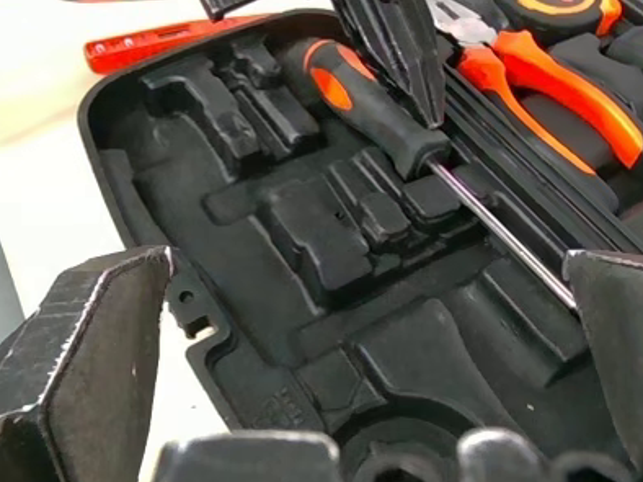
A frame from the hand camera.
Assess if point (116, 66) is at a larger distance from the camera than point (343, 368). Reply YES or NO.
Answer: YES.
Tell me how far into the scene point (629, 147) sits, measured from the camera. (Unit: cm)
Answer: 26.3
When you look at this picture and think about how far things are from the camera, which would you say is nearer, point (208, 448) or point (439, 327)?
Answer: point (208, 448)
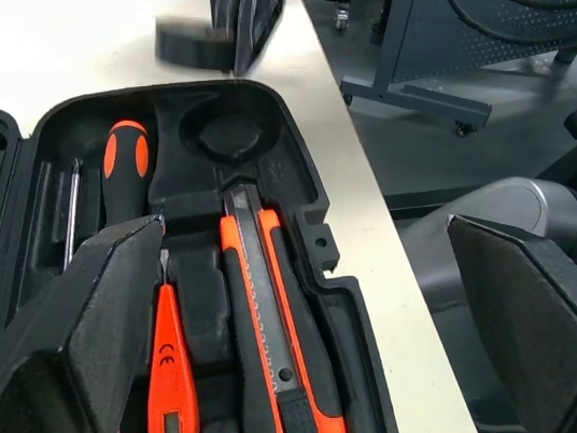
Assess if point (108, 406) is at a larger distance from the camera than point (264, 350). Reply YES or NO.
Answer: NO.
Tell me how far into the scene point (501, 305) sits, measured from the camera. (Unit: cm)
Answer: 8.3
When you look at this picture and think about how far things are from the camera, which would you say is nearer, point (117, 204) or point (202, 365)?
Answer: point (202, 365)
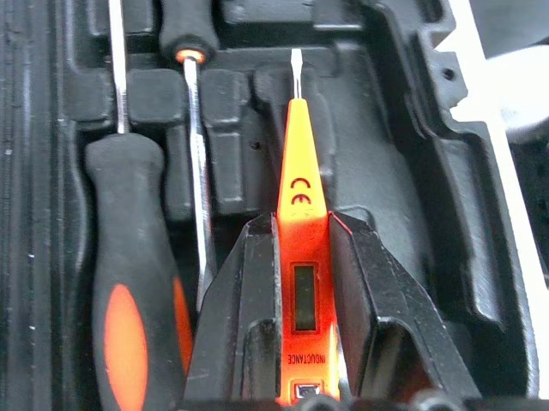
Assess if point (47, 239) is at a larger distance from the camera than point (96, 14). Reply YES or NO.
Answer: NO.
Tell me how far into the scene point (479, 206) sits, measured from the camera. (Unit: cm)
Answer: 10.9
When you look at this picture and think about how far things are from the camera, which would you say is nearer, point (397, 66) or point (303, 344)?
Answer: point (303, 344)
